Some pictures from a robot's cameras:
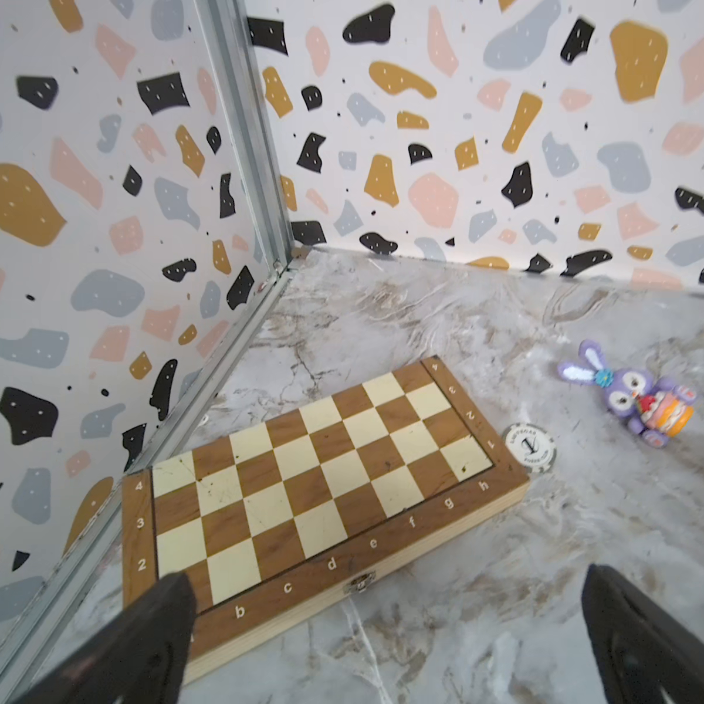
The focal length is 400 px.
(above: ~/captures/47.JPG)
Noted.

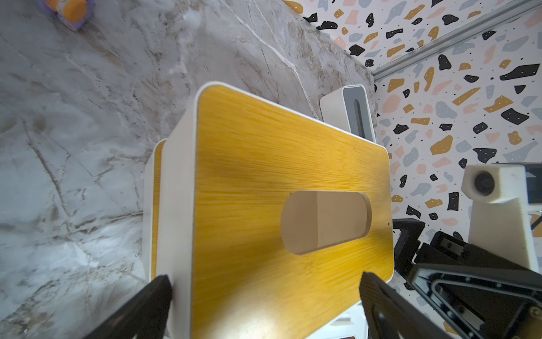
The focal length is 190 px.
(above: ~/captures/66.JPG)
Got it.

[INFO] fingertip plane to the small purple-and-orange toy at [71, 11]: 16 centimetres
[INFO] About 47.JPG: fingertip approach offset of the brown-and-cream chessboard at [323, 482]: 14 centimetres
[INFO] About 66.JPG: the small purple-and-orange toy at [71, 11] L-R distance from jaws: 18 centimetres to the left
